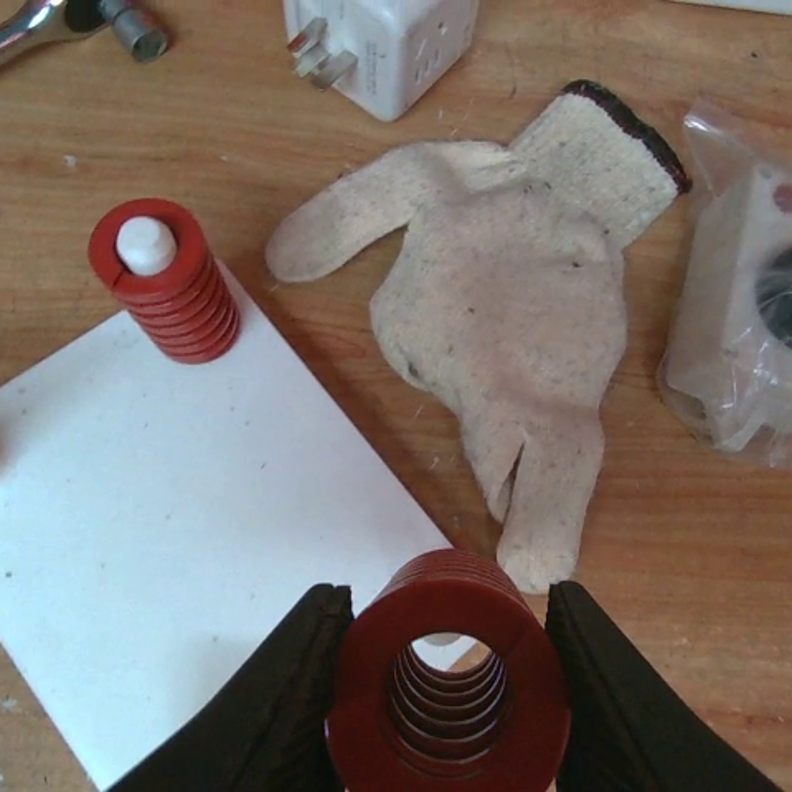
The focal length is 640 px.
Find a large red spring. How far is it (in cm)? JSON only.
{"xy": [177, 296], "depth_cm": 17.4}
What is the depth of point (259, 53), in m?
0.270
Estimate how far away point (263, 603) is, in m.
0.195
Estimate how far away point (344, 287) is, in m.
0.244
